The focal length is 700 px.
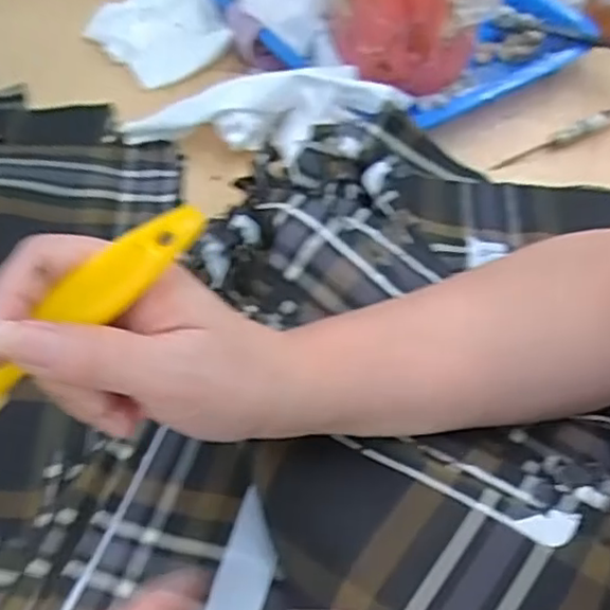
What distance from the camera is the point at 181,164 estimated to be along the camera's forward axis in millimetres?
517

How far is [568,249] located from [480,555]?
14.7cm

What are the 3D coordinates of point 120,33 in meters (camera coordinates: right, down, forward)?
(-0.154, -0.223, 0.598)

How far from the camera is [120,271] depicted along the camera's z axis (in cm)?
22.9

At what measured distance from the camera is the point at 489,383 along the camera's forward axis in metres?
0.298

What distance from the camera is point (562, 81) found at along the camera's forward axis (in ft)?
1.808

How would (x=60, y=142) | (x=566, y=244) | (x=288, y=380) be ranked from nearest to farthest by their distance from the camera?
(x=288, y=380), (x=566, y=244), (x=60, y=142)

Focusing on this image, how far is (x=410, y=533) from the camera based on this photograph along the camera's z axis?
275 millimetres

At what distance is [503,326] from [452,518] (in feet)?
0.271

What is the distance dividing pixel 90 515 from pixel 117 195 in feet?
0.785

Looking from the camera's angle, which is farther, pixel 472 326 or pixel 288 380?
pixel 472 326

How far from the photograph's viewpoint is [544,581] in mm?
260

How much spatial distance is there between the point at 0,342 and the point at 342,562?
157 millimetres

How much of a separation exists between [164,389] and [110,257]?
0.152 feet

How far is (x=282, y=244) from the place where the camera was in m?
0.365

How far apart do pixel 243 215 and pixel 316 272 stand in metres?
0.089

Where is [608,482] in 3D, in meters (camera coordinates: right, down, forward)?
(0.117, 0.069, 0.267)

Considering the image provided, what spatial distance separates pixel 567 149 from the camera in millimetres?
512

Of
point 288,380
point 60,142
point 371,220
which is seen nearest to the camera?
point 288,380

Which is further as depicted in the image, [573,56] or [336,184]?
[573,56]

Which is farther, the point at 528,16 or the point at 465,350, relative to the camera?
the point at 528,16

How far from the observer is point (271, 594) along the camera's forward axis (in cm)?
30.5

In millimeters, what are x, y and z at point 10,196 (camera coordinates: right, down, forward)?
(-197, -71, 467)
